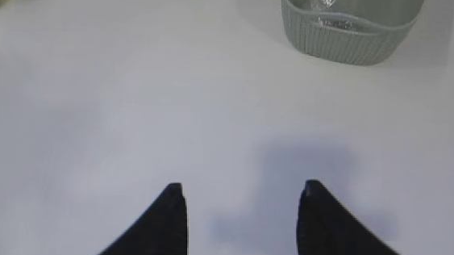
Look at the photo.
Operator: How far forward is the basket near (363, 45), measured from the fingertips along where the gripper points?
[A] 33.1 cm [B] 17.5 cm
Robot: A
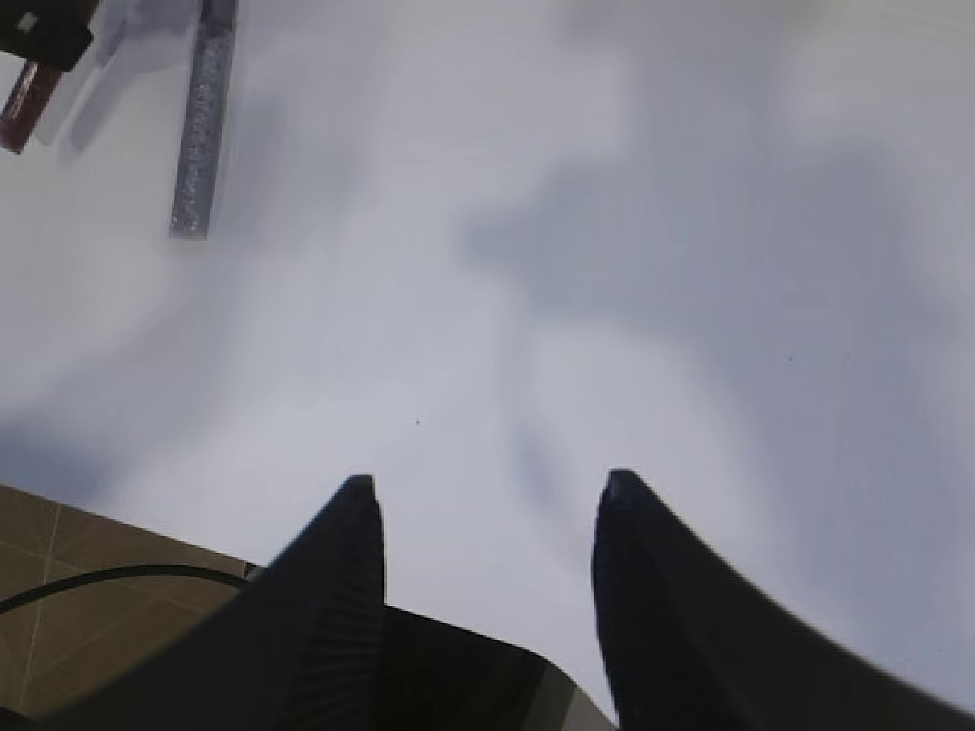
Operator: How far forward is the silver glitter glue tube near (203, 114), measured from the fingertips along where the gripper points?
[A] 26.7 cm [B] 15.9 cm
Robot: A
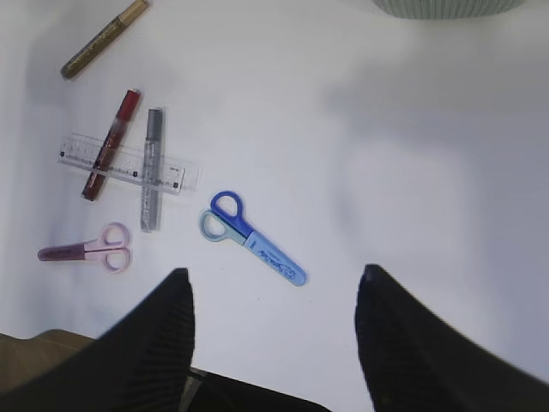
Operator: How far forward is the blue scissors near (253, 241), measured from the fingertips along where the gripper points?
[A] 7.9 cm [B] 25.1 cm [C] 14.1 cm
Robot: B
